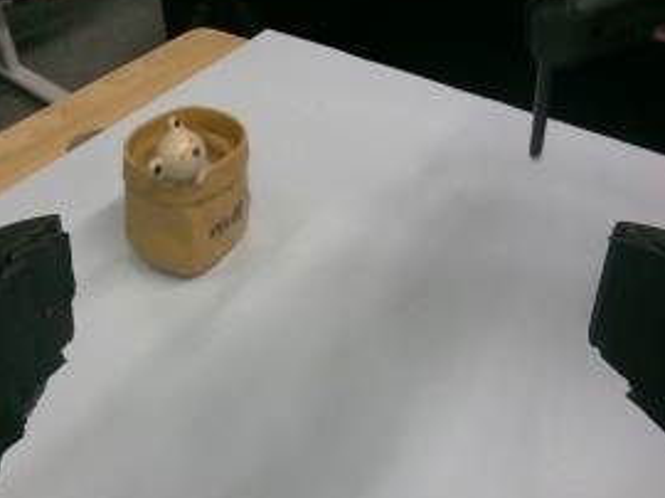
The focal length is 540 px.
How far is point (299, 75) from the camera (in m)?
0.54
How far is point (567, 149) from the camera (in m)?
0.46
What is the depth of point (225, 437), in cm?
26.7
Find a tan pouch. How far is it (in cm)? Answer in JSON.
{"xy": [183, 215], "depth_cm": 30.6}
